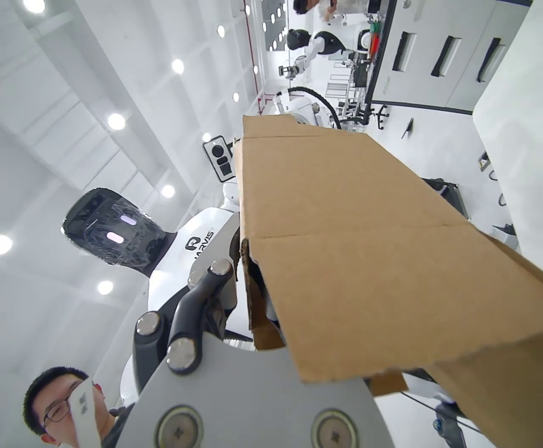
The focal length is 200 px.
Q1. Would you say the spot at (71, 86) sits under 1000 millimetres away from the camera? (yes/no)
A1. no

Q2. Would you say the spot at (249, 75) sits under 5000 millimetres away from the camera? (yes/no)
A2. no

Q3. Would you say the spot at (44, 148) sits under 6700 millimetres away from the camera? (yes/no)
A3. yes

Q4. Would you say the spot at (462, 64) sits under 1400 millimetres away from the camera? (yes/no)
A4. yes

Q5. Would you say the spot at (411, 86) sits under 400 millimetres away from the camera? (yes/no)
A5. no

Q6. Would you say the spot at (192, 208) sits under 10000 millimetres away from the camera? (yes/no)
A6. yes

